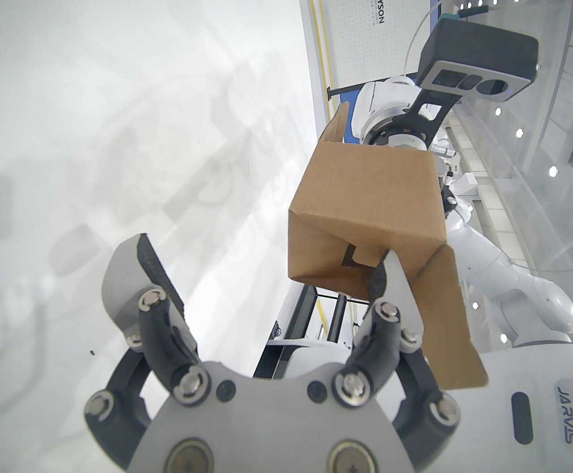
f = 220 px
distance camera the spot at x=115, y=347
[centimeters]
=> It's about 16.2 centimeters away.
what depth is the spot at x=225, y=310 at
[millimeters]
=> That's 289 millimeters.
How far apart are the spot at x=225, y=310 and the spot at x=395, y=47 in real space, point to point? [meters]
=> Best guess: 3.106 meters.
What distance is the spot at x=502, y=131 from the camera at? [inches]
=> I'd estimate 167.8 inches.
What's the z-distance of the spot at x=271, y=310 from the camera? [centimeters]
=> Estimated at 42.6 centimeters.
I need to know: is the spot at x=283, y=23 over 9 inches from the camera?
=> Yes.
